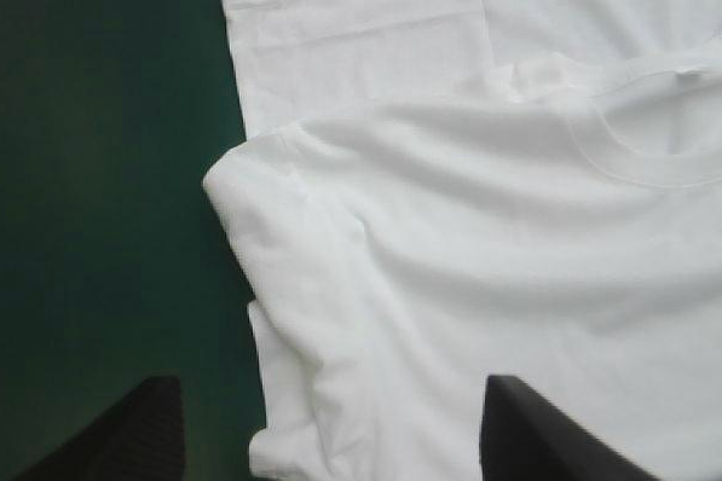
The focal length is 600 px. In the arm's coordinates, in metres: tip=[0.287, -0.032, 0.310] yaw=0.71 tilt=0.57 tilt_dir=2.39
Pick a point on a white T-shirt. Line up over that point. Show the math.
White T-shirt: at (435, 244)
Going straight down, the gripper lands at: (363, 393)
Gap right in the image ~ 0.047 m
Gap up in the image ~ 0.086 m
Image right, in the arm's axes = (cos(yaw), sin(yaw)) = (cos(0.71), sin(0.71)) = (0.758, 0.652)
Image up, in the arm's axes = (-sin(yaw), cos(yaw)) = (-0.652, 0.758)
Move = gap right * image right + gap up * image up = 0.047 * (0.758, 0.652) + 0.086 * (-0.652, 0.758) = (-0.020, 0.096) m
Target = tip + move = (0.287, -0.032) + (-0.020, 0.096) = (0.267, 0.064) m
Distance to move = sqrt((-0.020)**2 + 0.096**2) = 0.098 m
Already lined up (within 0.02 m)? 0.098 >= 0.02, so no
